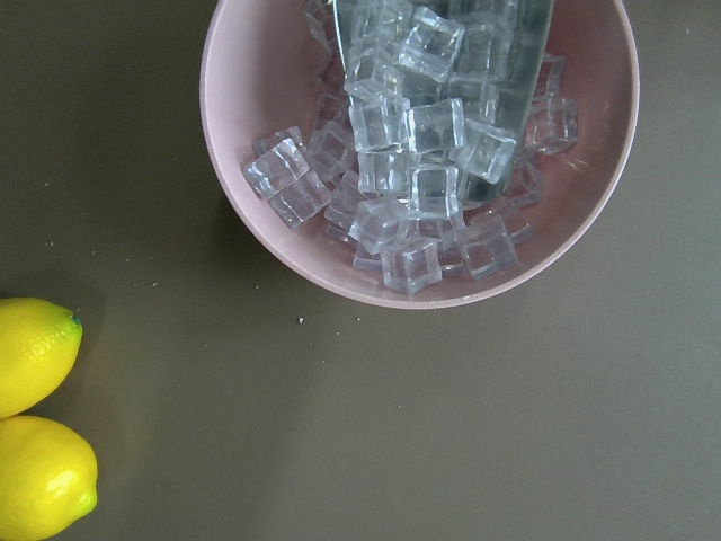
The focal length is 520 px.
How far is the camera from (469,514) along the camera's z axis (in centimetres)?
33.7

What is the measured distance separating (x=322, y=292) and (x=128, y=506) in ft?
0.635

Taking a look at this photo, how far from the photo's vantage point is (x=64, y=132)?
0.344m

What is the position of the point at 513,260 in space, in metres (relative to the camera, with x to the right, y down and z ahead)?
(0.074, -0.004, 0.255)

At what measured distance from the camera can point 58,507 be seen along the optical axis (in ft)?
0.973

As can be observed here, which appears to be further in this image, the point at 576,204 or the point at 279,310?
the point at 279,310

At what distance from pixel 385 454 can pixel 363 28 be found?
253 millimetres

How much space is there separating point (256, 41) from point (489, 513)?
0.316 m

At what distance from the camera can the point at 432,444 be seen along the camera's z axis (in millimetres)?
338

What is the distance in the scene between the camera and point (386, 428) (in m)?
0.339

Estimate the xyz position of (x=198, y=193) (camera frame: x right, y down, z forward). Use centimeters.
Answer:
(-10.7, -5.0, 34.1)

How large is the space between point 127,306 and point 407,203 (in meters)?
0.207

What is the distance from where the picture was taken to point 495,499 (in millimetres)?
336

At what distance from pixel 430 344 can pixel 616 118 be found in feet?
0.552

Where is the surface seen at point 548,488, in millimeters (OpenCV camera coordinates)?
(120, 141, 335)

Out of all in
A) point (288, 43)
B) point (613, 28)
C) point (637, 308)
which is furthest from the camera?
point (637, 308)

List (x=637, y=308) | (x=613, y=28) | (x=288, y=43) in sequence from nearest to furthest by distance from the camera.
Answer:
(x=613, y=28) < (x=288, y=43) < (x=637, y=308)

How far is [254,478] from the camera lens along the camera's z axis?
1.125 ft

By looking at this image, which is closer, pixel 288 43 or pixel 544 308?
pixel 288 43

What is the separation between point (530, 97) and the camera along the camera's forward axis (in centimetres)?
24.3

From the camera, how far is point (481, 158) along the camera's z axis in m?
0.245

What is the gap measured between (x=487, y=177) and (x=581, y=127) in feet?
0.228
